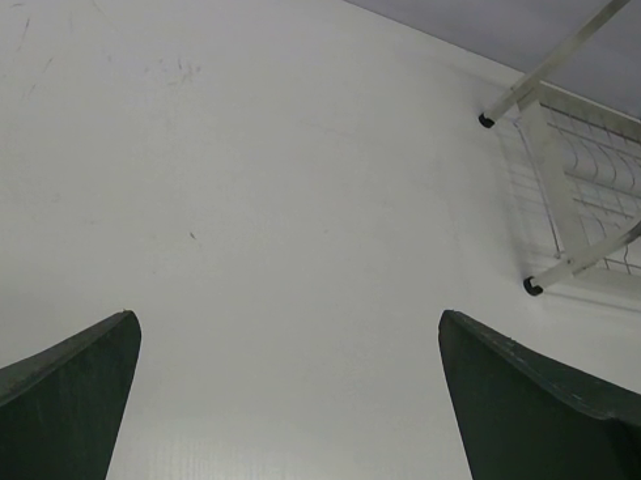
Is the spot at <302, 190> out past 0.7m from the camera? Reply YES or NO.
NO
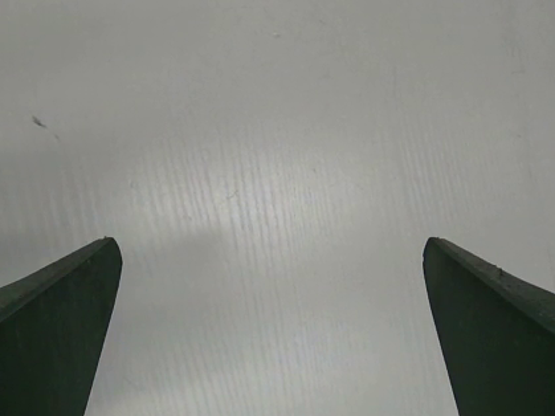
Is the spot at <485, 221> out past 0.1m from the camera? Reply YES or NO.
YES
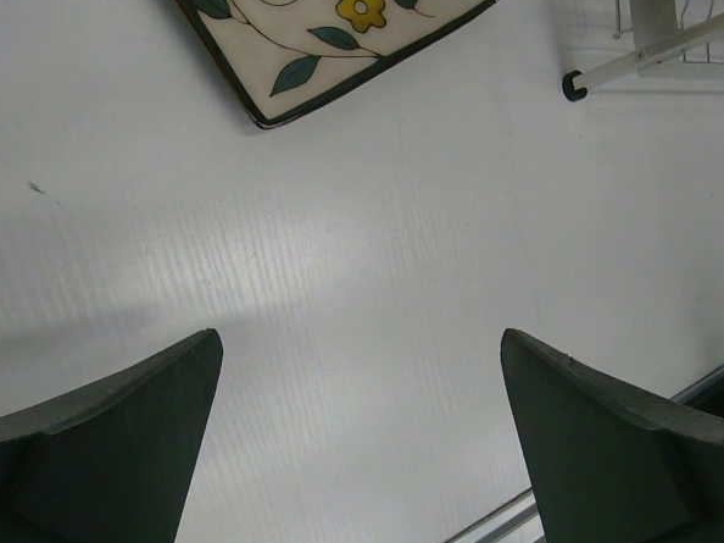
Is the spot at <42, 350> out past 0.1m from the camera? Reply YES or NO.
YES
